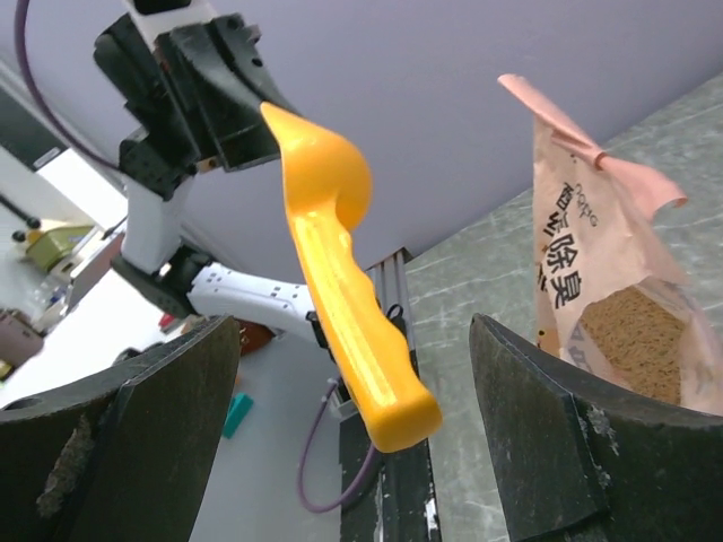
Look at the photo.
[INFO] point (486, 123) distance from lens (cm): 73.5
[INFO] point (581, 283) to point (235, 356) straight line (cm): 22.5
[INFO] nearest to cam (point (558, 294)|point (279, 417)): point (558, 294)
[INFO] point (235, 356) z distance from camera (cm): 14.5
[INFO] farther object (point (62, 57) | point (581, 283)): point (62, 57)
